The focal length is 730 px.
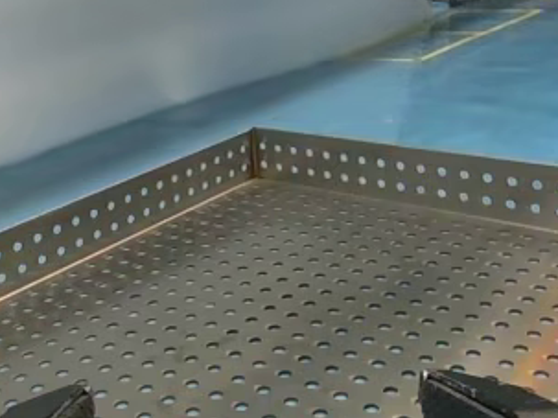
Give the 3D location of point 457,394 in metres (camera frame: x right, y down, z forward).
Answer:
(0.023, 0.025, 0.097)

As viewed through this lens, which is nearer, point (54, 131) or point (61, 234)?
point (61, 234)

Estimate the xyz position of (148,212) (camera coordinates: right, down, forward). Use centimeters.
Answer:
(-9.3, 0.3, 51.2)

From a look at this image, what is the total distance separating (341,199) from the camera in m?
0.538

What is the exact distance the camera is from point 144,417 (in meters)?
0.307

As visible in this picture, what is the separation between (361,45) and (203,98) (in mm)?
342

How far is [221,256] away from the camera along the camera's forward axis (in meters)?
0.455

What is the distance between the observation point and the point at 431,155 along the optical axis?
0.509 m

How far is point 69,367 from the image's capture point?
34.6 cm

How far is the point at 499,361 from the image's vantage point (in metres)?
0.336

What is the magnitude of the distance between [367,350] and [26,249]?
0.225 m

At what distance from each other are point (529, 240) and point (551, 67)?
20.96 inches

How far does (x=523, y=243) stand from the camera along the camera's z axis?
1.485ft

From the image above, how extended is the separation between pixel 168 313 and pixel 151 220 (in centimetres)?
13.6

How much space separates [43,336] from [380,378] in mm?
178

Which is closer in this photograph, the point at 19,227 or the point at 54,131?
the point at 19,227

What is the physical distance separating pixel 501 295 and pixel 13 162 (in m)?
0.474

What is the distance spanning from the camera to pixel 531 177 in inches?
18.53

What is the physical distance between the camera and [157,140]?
0.717 metres

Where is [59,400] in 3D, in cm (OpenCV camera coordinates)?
(-2.8, 2.5, 9.0)
